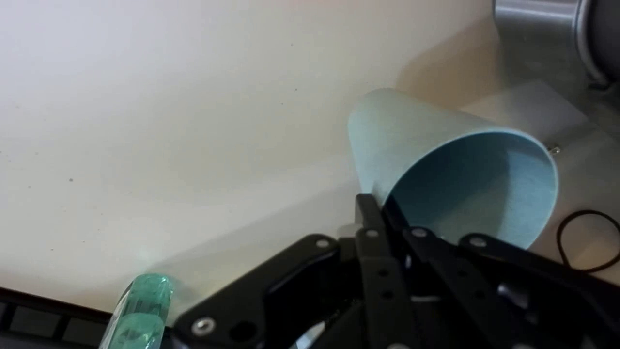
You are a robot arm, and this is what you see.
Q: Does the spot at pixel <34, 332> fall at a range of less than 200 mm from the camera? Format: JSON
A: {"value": false}
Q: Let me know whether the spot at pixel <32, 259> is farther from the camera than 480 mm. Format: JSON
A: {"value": false}
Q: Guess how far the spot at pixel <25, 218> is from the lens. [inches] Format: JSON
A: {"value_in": 11.3}
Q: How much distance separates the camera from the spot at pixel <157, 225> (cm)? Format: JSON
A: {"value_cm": 31.2}
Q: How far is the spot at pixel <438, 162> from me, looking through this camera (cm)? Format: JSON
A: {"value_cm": 22.9}
